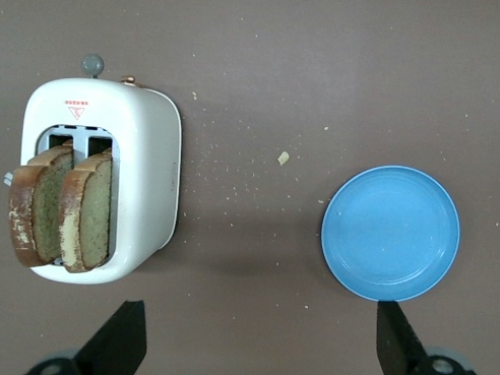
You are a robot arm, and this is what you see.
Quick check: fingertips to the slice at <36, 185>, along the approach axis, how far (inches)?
It's 7 in.
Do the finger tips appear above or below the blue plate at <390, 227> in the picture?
The finger tips appear below the blue plate at <390, 227> in the picture.
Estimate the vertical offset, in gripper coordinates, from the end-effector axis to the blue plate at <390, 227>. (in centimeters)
Go 7 cm down.
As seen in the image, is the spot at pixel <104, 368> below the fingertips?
Yes.
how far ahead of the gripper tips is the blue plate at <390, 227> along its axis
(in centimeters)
Looks like 41 cm.
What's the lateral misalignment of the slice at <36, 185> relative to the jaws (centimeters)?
It comes to 21 cm to the left.
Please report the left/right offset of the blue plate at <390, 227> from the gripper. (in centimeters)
I'd say 16 cm to the right.
